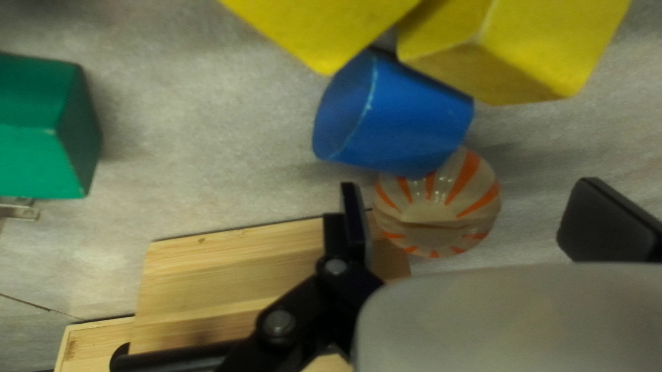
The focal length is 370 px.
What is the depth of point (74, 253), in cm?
24.5
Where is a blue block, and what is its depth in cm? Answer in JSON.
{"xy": [394, 118], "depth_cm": 11.3}
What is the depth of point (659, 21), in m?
0.12
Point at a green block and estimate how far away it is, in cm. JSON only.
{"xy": [49, 127], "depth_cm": 10.3}
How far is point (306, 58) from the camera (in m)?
0.08
